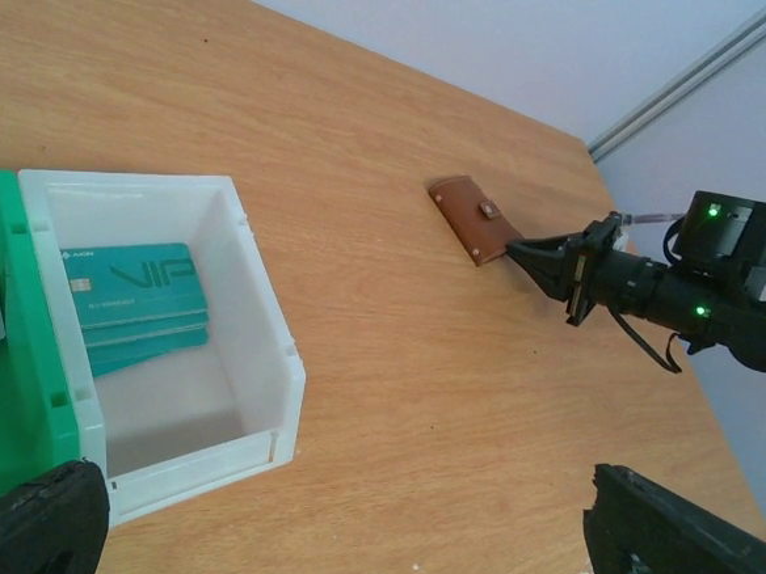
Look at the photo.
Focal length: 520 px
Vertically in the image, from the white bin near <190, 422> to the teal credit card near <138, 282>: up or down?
up

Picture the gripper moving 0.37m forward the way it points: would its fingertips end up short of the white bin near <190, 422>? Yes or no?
No.

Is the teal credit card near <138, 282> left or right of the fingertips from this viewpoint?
left

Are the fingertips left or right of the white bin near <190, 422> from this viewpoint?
right

